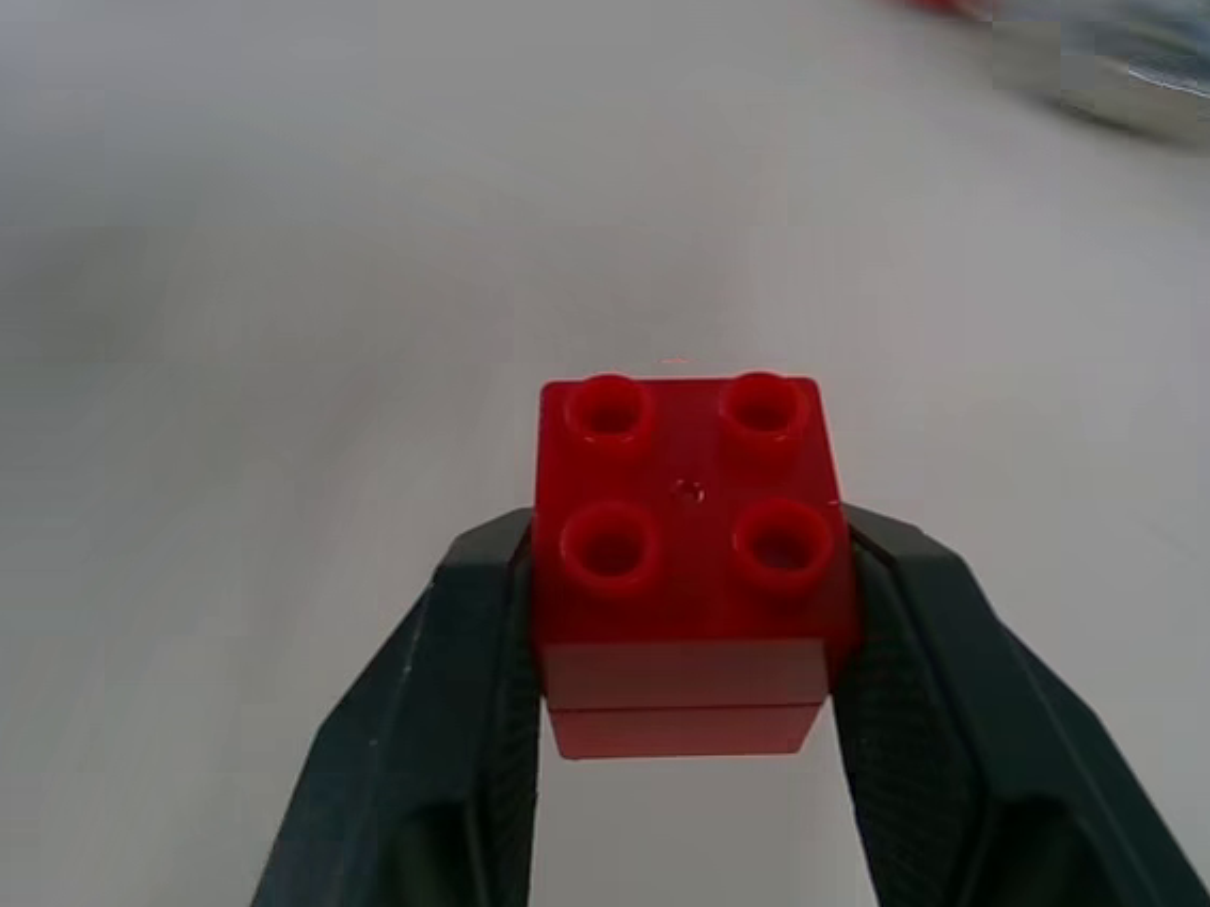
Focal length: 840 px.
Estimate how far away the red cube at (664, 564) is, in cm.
8.0
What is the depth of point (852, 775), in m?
0.080
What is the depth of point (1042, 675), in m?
0.066
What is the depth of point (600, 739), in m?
0.096
